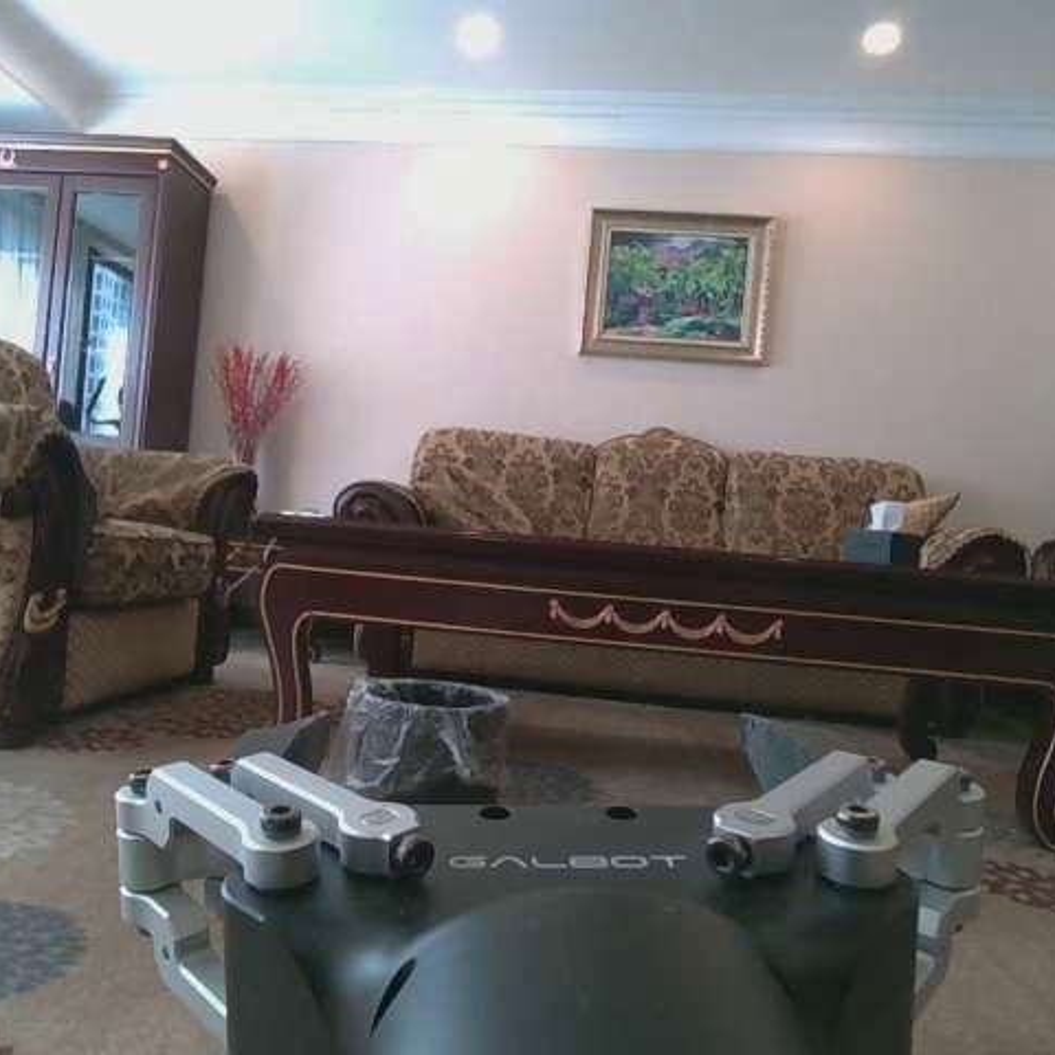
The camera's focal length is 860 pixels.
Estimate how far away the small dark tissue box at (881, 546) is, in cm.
189.4
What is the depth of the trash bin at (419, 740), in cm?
119.7
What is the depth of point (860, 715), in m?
2.734
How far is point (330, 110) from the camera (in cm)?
398.3
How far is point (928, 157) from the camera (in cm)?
365.2
